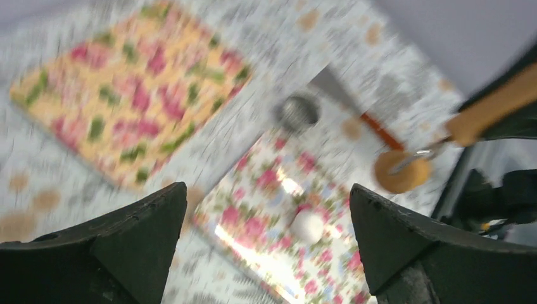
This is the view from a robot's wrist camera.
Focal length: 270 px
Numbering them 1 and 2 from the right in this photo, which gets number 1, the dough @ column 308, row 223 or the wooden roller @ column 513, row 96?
the wooden roller
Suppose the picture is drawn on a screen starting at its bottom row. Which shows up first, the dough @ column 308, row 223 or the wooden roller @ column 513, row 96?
the dough
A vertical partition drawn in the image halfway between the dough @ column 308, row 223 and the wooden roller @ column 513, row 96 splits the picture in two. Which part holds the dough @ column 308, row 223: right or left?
left
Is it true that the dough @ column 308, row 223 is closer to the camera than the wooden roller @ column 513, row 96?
no
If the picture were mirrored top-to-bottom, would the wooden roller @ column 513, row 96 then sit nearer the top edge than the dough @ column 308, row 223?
no
